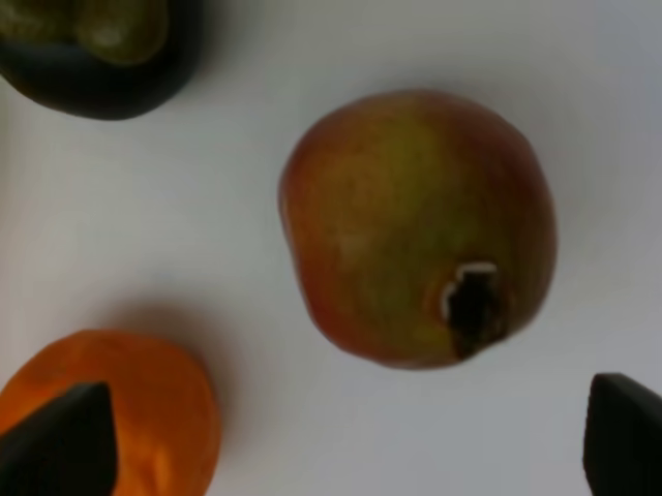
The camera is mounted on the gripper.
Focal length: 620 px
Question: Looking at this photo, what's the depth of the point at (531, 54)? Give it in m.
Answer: 0.199

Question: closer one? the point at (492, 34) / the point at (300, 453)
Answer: point at (492, 34)

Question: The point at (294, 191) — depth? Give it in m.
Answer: 0.170

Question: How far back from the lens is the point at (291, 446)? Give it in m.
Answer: 0.237

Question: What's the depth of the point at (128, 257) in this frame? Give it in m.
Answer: 0.227

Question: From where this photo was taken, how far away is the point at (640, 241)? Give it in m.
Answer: 0.208

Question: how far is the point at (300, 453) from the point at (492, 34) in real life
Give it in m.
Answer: 0.163

